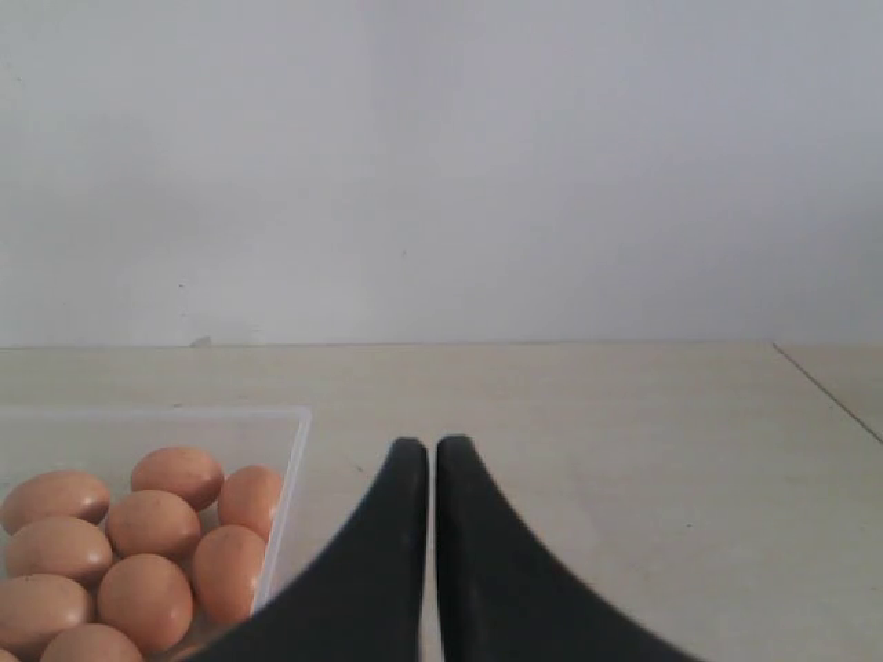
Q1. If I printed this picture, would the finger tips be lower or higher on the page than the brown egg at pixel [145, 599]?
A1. The finger tips are higher in the picture.

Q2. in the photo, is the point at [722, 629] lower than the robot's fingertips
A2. Yes.

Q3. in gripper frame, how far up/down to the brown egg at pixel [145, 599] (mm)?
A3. It's 178 mm down.

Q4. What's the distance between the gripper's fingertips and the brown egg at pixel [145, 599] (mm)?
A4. 277 mm, roughly.

